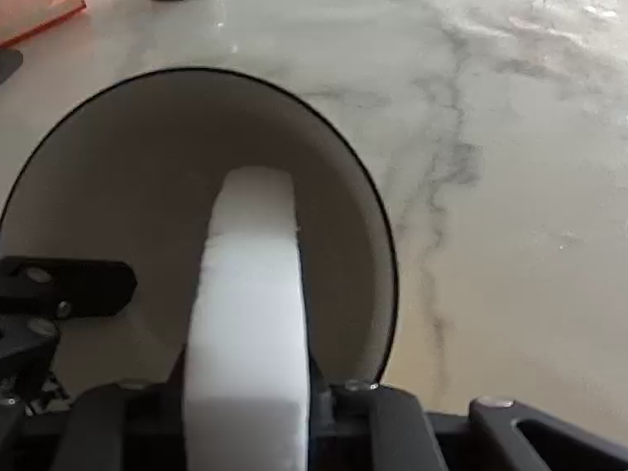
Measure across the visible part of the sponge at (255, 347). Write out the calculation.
Physical size: about 1.7 cm
Opposite edges: (186, 347), (307, 347)
Size in pixels = 307 - 186 = 121 px
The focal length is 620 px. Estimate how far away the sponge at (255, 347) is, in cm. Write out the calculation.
Depth = focal length * physical size / size in pixels = 620 * 1.7 / 121 = 8.7 cm
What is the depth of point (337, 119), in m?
0.327
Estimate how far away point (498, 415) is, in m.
0.081
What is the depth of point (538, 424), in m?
0.078
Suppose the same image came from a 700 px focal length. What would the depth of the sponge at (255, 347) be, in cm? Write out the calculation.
Depth = focal length * physical size / size in pixels = 700 * 1.7 / 121 = 9.8 cm
